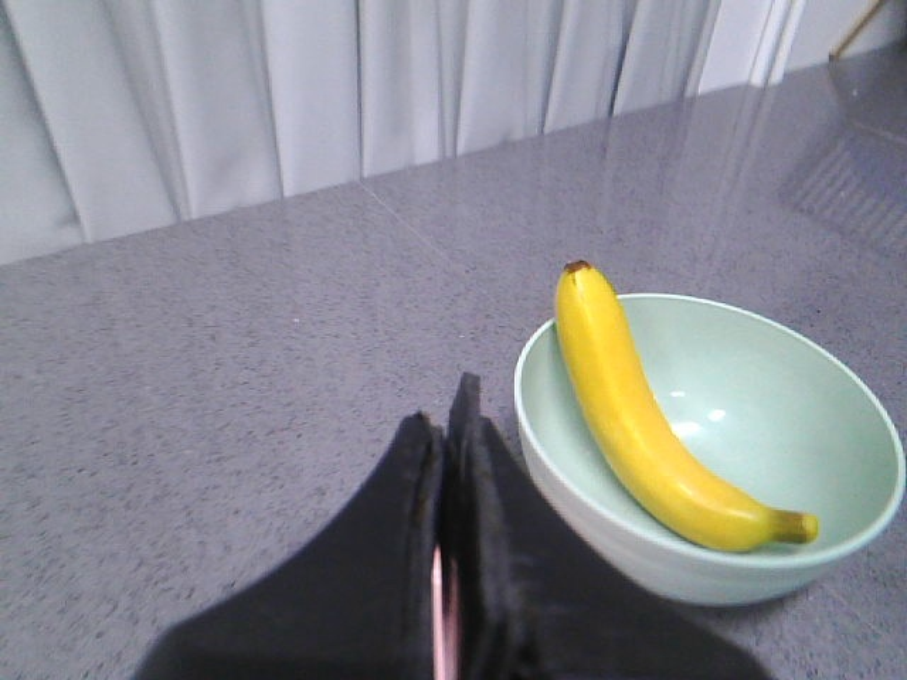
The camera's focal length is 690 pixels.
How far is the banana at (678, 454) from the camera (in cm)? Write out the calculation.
Physical span ≈ 15.8 cm
Endpoints: (555, 314), (757, 544)
Span in pixels = √((757 − 555)² + (544 − 314)²) = 306 px
Depth = focal length × physical span / span in pixels = 690 × 15.8 / 306 = 35.6 cm
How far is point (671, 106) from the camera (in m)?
1.010
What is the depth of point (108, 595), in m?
0.370
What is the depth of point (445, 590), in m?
0.105
